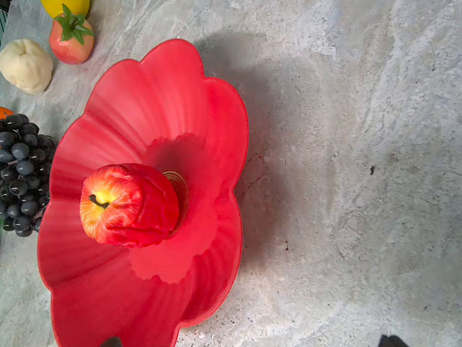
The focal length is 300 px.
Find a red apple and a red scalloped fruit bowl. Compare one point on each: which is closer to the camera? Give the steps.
Red apple: at (129, 199), depth ≈ 22.3 cm
Red scalloped fruit bowl: at (164, 116), depth ≈ 29.6 cm
Comparison: 22.3 < 29.6
Answer: red apple
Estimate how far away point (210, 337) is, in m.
0.23
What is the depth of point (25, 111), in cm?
52.2
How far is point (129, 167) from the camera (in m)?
0.23
